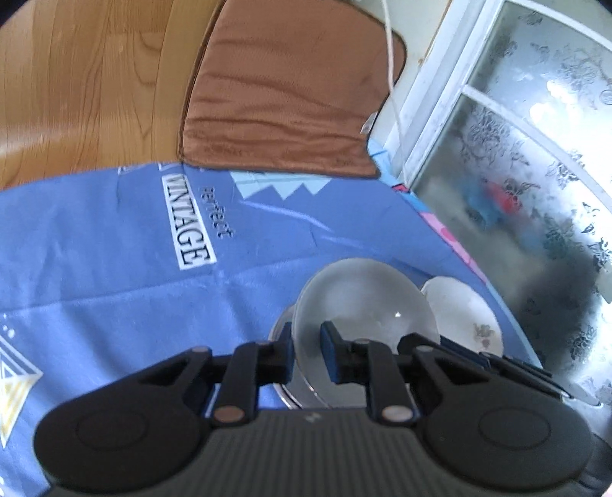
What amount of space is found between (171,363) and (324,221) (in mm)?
278

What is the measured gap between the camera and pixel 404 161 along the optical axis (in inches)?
24.42

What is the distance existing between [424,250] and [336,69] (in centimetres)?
32.7

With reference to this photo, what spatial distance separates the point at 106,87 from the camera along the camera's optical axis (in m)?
0.261

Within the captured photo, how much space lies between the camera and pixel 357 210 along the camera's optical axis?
0.387 m

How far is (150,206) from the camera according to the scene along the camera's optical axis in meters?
0.270

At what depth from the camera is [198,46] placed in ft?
0.945

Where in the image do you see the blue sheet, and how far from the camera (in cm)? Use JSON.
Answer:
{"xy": [115, 275], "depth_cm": 19.7}

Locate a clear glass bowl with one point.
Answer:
(363,302)

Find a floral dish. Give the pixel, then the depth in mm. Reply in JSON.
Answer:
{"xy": [463, 317], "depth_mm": 269}

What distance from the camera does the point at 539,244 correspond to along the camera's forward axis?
1.314ft

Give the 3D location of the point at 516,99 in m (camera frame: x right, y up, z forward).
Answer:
(0.385, 0.308, 0.369)

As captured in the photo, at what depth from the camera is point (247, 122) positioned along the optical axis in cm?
40.4

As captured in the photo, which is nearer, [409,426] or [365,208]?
[409,426]

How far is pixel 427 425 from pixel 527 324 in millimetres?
560

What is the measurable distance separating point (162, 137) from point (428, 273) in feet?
1.384

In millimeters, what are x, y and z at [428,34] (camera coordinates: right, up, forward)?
(240, 476, 416)

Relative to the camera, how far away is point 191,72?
313 millimetres

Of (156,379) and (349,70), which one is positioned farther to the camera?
(349,70)

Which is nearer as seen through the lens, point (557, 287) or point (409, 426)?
point (409, 426)
